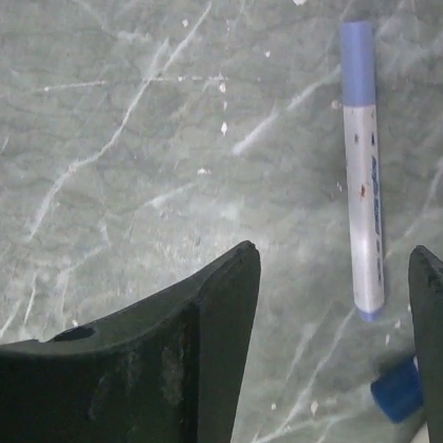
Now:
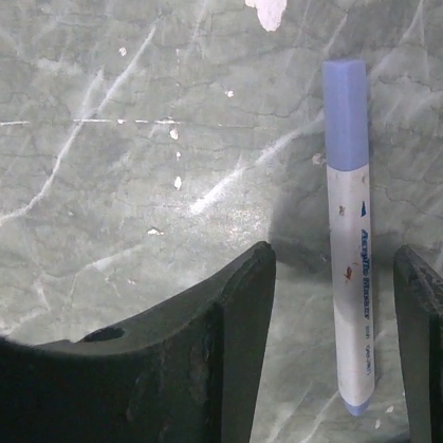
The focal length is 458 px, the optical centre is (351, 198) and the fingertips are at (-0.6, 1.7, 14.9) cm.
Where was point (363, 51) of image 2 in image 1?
[369, 17]
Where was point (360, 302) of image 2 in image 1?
[371, 218]
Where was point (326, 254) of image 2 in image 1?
[342, 182]
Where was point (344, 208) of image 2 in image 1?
[358, 137]
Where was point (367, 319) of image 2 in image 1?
[377, 235]
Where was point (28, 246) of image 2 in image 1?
[96, 189]
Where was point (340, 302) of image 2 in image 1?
[356, 219]
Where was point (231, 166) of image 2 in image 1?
[267, 112]
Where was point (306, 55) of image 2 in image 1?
[326, 22]
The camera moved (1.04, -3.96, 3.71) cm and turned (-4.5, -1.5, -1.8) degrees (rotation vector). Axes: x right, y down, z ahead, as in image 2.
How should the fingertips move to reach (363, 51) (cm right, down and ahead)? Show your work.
In image 1: (369, 17)
Lens distortion: small
Without the rotation = (369, 17) rotated by (4.5, 1.5, 1.8) degrees = (388, -25)
Disparity in y = -25 - 51 = -76 px
Pixels from centre = -25 - 198 = -223 px
Depth = (focal length * move down - pixels from centre * move ahead) / disparity = (458 * (-3.96) - (-223) * 3.71) / (-76) = (-1813.68 - (-827.33)) / (-76) = -986.35 / (-76) = 13.0 cm
Right of the camera = (x - centre x) * depth / focal length = (363 - 351) * 13.0 / 458 = 0.3 cm
Down from the camera = (y - centre y) * depth / focal length = (51 - 198) * 13.0 / 458 = -4.2 cm
Offset = (right, down, depth) - fingertips = (0.3, -4.2, 13.0) - (-0.6, 1.7, 14.9) = (0.9, -5.9, -1.9) cm
Would closing now pinch that exact spot? no
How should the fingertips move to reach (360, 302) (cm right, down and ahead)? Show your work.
In image 1: (371, 218)
Lens distortion: small
Without the rotation = (371, 218) rotated by (4.5, 1.5, 1.8) degrees = (383, 183)
Disparity in y = 183 - 302 = -119 px
Pixels from centre = 183 - 198 = -15 px
Depth = (focal length * move down - pixels from centre * move ahead) / disparity = (458 * (-3.96) - (-15) * 3.71) / (-119) = (-1813.68 - (-55.65)) / (-119) = -1758.03 / (-119) = 14.8 cm
Right of the camera = (x - centre x) * depth / focal length = (360 - 351) * 14.8 / 458 = 0.3 cm
Down from the camera = (y - centre y) * depth / focal length = (302 - 198) * 14.8 / 458 = 3.4 cm
Offset = (right, down, depth) - fingertips = (0.3, 3.4, 14.8) - (-0.6, 1.7, 14.9) = (0.9, 1.7, -0.1) cm
Would closing now pinch that exact spot? yes
